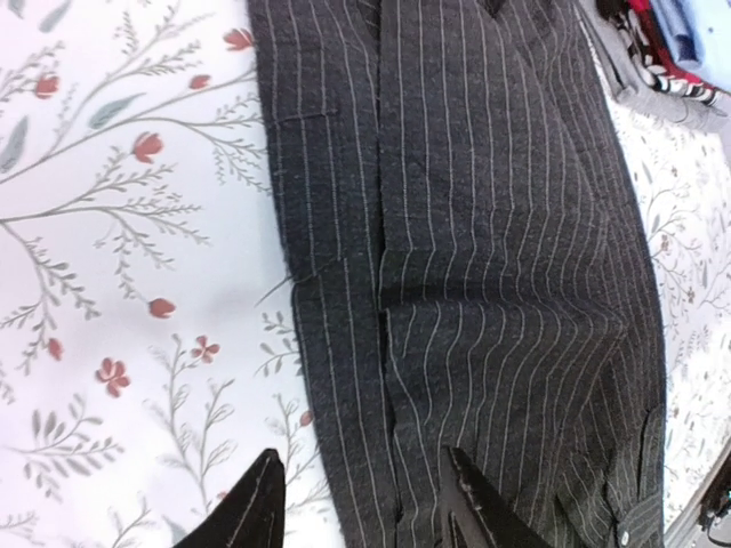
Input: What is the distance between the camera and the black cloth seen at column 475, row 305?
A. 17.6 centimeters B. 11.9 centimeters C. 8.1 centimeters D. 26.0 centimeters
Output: A. 17.6 centimeters
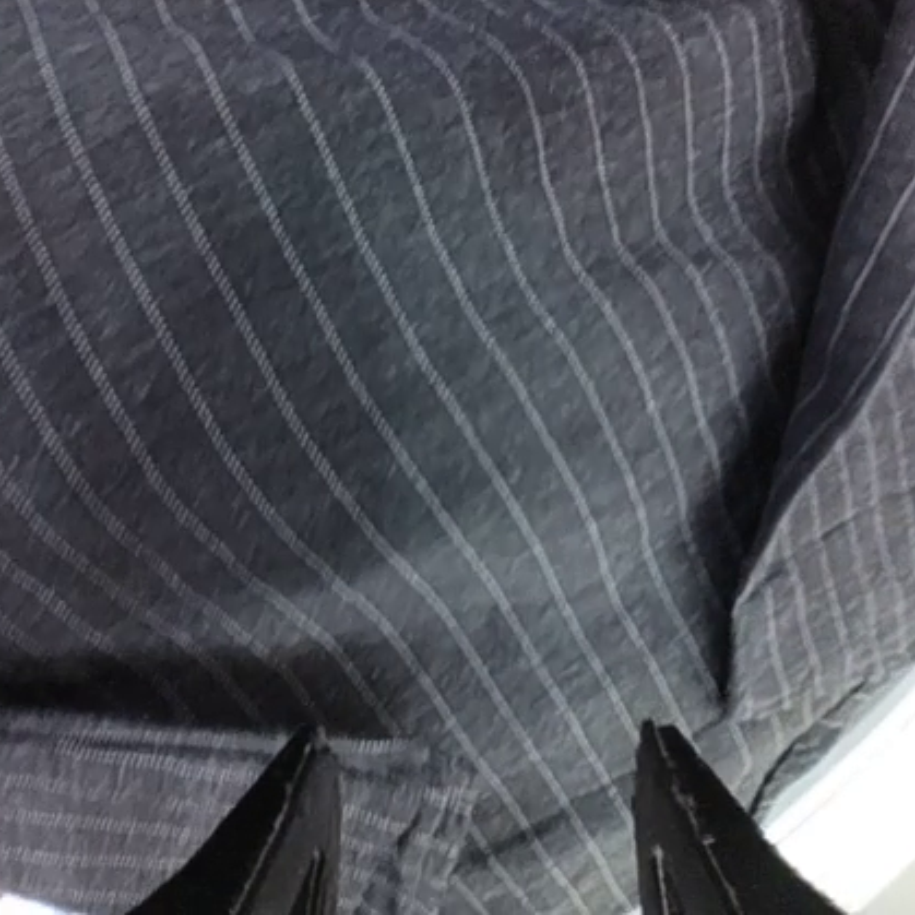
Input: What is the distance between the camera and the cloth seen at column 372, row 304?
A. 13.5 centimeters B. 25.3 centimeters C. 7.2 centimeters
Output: A. 13.5 centimeters
